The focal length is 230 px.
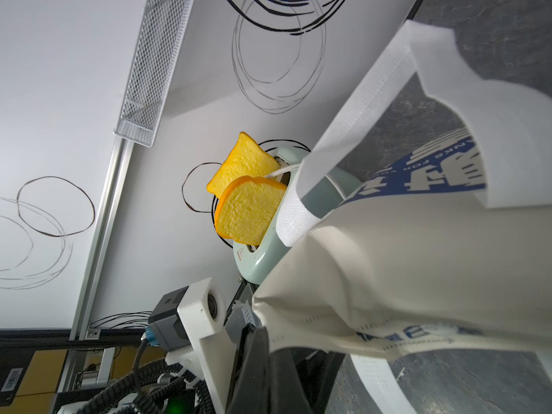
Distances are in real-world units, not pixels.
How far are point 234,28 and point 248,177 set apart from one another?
262 millimetres

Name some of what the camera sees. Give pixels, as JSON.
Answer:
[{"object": "takeout bag", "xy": [445, 172]}]

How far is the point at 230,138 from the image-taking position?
0.483 meters

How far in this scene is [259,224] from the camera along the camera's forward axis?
1.192 ft

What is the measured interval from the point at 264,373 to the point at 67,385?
83.3cm

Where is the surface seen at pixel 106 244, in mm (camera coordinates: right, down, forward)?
(-345, 70, 457)

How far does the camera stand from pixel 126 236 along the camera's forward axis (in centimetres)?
49.2

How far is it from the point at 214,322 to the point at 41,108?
43.1 centimetres

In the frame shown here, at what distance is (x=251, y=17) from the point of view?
399mm

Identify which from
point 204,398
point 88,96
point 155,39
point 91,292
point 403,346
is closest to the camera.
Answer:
point 403,346

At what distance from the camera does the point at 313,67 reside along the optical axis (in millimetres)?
476

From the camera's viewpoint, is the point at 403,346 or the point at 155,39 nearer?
the point at 403,346

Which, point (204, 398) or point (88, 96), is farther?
point (88, 96)

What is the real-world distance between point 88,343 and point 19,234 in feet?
1.015

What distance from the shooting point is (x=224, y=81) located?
0.429 metres

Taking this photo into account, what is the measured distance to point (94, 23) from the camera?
1.067 feet

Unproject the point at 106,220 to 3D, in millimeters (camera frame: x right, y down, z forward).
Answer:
(-334, 24, 444)

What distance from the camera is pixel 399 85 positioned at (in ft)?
0.464
